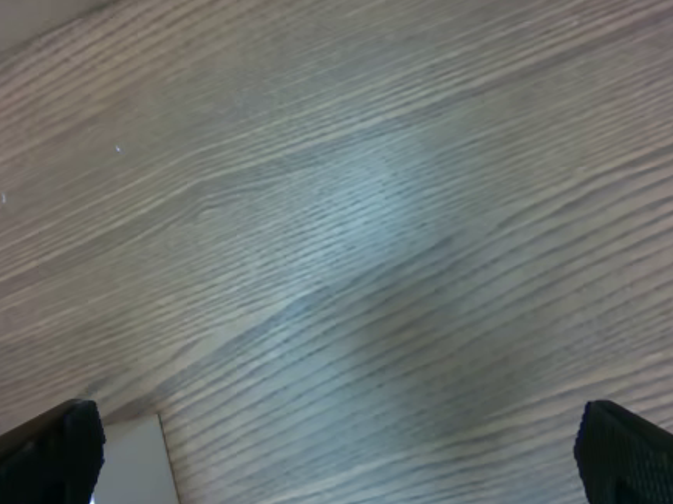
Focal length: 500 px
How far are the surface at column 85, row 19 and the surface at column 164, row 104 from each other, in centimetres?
9.1

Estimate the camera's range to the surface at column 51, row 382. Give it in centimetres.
35.8

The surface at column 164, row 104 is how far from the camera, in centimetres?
35.7

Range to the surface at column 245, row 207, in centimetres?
35.0

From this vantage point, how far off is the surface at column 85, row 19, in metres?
0.364

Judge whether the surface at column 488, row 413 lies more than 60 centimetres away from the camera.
No.

